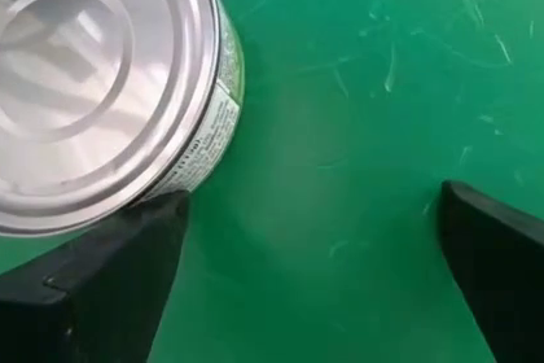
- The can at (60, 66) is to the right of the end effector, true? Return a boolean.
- false
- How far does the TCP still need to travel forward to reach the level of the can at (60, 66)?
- about 13 mm
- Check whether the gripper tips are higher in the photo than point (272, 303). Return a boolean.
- true
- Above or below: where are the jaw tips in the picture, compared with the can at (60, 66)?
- below
